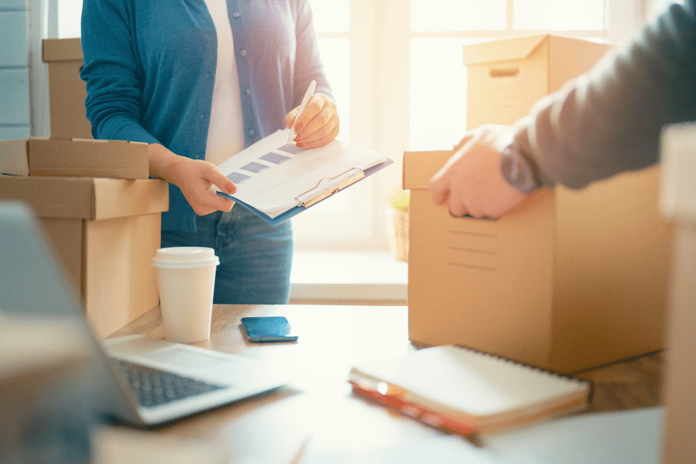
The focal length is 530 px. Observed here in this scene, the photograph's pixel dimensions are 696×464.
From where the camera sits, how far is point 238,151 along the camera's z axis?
119 cm

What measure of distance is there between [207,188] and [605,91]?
67 cm

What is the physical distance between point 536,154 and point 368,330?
40cm

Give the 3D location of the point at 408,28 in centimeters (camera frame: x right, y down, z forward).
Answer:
(23, -79, 206)

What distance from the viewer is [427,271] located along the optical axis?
2.46ft

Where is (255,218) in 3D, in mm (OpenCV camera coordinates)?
(-205, -31, 1167)

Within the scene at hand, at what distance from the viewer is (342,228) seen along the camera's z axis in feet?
7.13

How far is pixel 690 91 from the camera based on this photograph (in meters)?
0.46

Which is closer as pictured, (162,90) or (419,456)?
(419,456)

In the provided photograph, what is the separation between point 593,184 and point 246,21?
86 centimetres

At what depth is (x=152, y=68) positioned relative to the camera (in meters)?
1.12

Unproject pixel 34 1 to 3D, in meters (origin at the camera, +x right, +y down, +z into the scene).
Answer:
(-1.13, -0.83, 1.90)

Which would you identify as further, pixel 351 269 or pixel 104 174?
pixel 351 269

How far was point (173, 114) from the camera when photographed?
114 centimetres

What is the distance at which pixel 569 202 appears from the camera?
60 cm

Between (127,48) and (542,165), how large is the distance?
934 mm

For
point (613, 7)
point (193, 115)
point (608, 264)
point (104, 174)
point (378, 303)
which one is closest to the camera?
point (608, 264)

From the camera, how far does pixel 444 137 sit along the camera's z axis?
2125 millimetres

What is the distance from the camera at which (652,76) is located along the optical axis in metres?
0.45

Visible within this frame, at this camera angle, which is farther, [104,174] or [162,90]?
[162,90]

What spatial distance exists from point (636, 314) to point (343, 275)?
117cm

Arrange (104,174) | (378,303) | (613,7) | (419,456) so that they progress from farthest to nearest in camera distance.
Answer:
1. (613,7)
2. (378,303)
3. (104,174)
4. (419,456)
